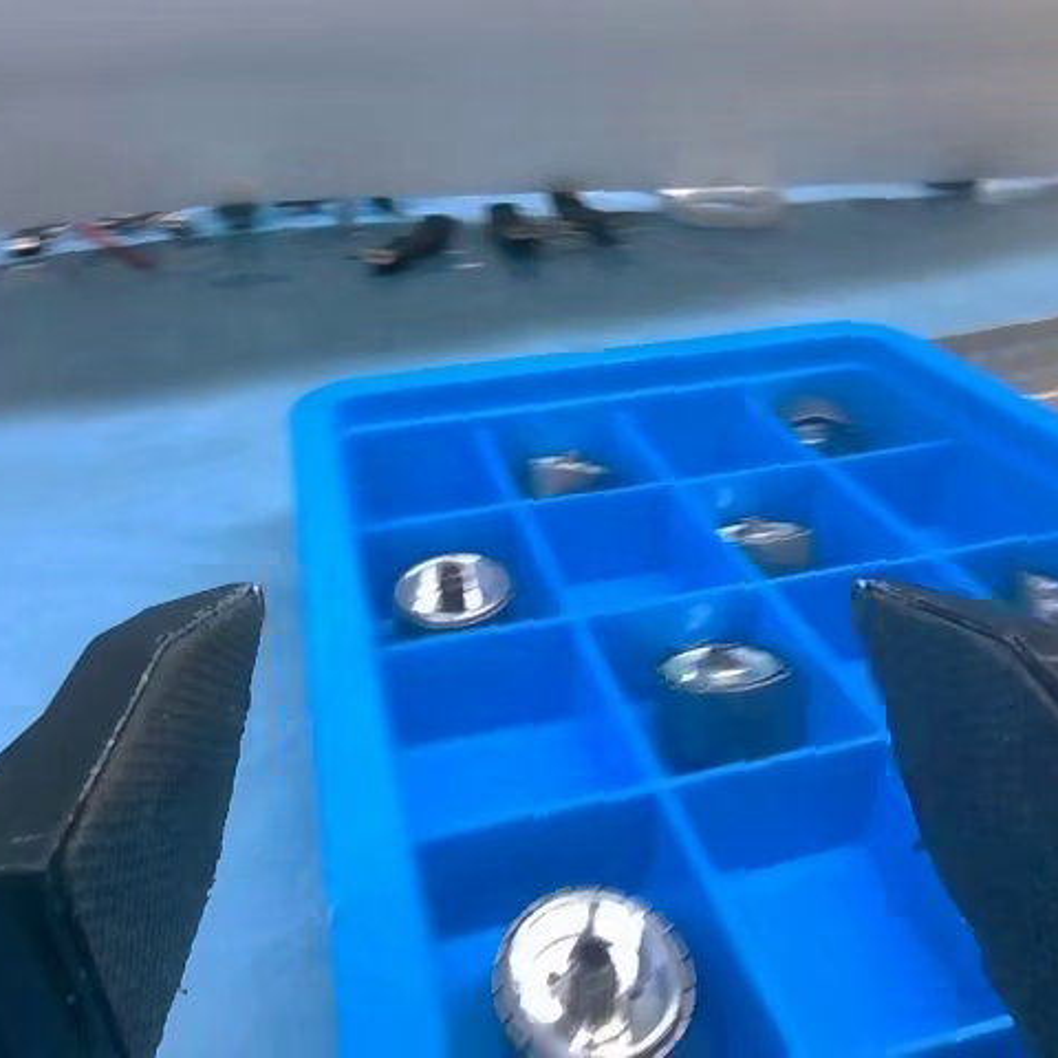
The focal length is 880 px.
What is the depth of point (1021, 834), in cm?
7.3
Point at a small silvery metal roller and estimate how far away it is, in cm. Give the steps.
Position in the image: (591, 970)
Edges: (494, 973), (693, 973)
Apparent size = 693 - 494 = 199 px
Actual size ~ 3.6 cm
Distance from the camera = focal length * actual size / apparent size = 880 * 3.6 / 199 = 15.9 cm
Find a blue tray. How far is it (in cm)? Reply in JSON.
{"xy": [787, 880], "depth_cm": 19.2}
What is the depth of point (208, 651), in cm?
8.6
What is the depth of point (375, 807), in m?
0.166
